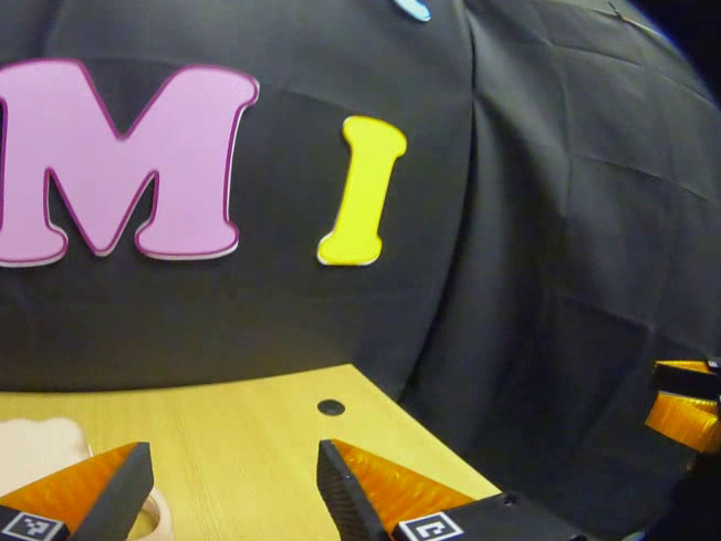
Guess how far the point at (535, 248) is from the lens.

83.1 cm

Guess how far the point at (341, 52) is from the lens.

52.0 cm

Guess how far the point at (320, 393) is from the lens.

68.6 cm

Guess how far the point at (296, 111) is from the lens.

50.3 cm

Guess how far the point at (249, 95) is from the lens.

42.7 cm

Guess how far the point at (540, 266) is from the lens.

82.6 cm

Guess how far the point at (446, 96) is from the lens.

72.5 cm

